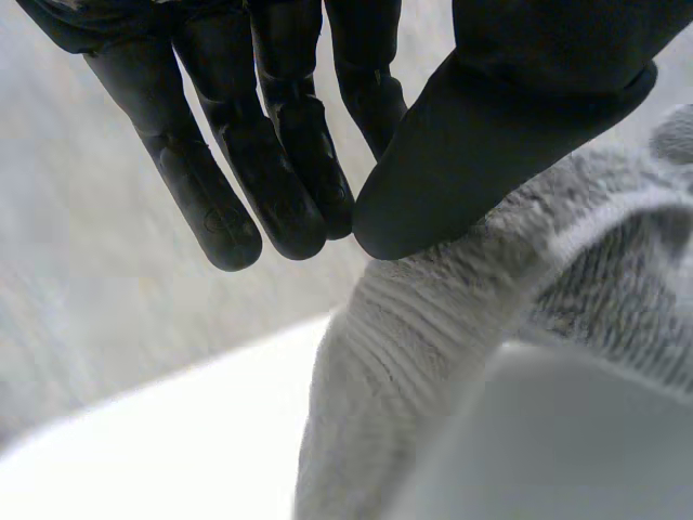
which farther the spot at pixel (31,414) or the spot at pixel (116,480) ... The spot at pixel (31,414)
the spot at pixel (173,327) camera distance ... 25.0 inches
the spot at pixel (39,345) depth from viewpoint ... 23.1 inches
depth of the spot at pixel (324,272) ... 27.3 inches
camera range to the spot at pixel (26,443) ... 23.4 inches
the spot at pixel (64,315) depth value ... 23.2 inches
